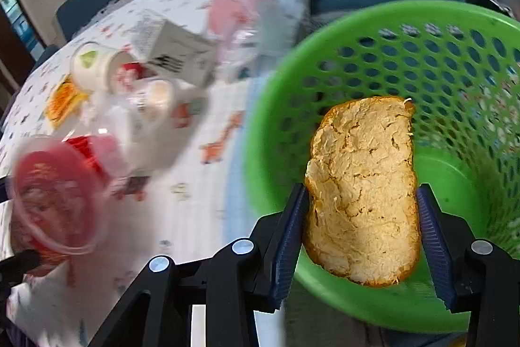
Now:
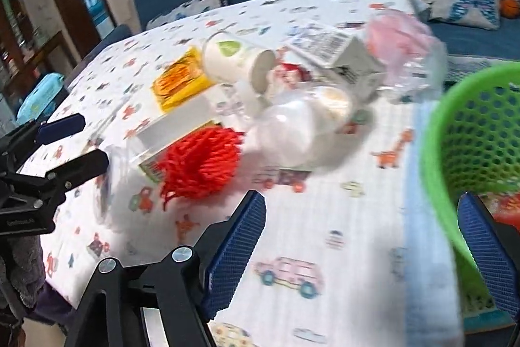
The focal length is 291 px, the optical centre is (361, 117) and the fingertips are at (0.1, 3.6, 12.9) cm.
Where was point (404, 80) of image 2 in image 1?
[232, 55]
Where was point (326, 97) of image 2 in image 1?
[154, 93]
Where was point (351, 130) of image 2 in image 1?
[185, 123]
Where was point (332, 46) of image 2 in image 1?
[147, 37]
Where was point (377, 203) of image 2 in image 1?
[200, 206]
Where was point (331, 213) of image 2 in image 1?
[162, 223]
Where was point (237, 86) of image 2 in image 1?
[93, 98]
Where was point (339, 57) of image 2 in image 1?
[153, 48]
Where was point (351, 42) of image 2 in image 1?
[163, 28]
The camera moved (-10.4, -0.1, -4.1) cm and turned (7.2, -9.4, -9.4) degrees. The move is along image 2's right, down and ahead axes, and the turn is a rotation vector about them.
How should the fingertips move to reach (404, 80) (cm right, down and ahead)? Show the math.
Match in image 1: (232, 55)
Lens distortion: too large to triangulate
Estimated depth ≈ 28.3 cm
Right of the camera = (x - centre x) × depth / focal length = (404 - 361) × 28.3 / 291 = 4.2 cm
Down from the camera = (y - centre y) × depth / focal length = (80 - 117) × 28.3 / 291 = -3.6 cm
Offset = (right, down, depth) - fingertips = (4.2, -3.6, 28.3) - (0.1, 3.6, 12.9) = (4.1, -7.2, 15.4) cm
Between the fingers? no
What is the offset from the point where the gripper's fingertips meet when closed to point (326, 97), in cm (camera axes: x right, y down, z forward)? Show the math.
Match in image 1: (154, 93)
Lens distortion: too large to triangulate
Estimated depth ≈ 26.7 cm
Right of the camera = (x - centre x) × depth / focal length = (326 - 361) × 26.7 / 291 = -3.2 cm
Down from the camera = (y - centre y) × depth / focal length = (97 - 117) × 26.7 / 291 = -1.8 cm
Offset = (right, down, depth) - fingertips = (-3.2, -1.8, 26.7) - (0.1, 3.6, 12.9) = (-3.3, -5.4, 13.8) cm
Between the fingers? no
